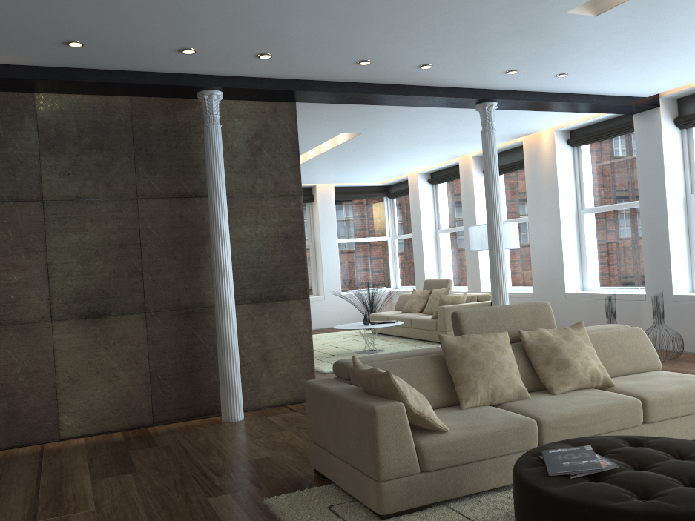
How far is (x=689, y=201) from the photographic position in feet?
25.7

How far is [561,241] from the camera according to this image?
30.9ft

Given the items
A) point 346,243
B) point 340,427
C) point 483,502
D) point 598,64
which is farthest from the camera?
point 346,243

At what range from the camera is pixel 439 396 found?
3987 millimetres

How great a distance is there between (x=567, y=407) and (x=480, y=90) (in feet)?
12.9

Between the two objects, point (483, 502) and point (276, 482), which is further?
point (276, 482)

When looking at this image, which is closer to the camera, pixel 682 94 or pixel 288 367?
pixel 288 367

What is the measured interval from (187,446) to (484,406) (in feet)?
7.75

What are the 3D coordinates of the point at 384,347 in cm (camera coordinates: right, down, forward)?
(56, 130, 988)

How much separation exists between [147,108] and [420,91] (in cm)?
258

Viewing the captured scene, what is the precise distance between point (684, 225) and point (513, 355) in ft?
15.8

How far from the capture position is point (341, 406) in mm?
3586

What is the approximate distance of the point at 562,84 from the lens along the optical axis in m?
6.82

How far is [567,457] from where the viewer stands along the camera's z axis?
2.89 metres

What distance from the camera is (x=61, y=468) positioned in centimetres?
465

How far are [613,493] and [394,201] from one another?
12375 millimetres

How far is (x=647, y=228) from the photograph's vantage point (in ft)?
26.3

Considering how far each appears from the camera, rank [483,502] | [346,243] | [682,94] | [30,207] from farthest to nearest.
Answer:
[346,243] > [682,94] > [30,207] > [483,502]

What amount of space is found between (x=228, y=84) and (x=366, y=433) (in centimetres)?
355

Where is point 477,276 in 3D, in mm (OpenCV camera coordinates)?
(2235, 269, 11334)

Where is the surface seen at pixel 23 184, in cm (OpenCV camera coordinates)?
(-266, -62, 540)

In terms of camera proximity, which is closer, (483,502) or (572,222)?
(483,502)

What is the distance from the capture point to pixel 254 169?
6.19 meters
